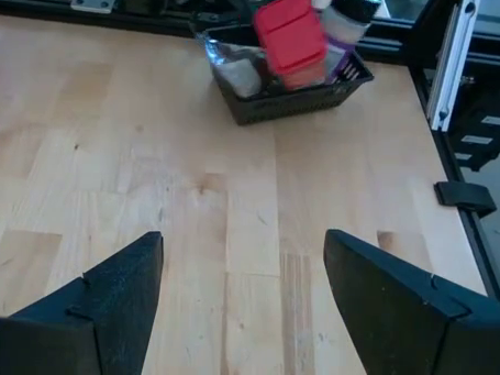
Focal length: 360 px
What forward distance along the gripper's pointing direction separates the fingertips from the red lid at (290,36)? 22.3 cm
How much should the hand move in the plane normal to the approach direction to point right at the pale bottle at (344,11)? right 11.1 cm, up 9.0 cm
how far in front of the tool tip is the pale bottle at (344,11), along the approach 25.6 cm
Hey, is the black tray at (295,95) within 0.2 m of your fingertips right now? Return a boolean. false
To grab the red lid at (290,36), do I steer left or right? right
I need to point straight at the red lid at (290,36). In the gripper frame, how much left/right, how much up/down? right 5.7 cm, up 6.7 cm
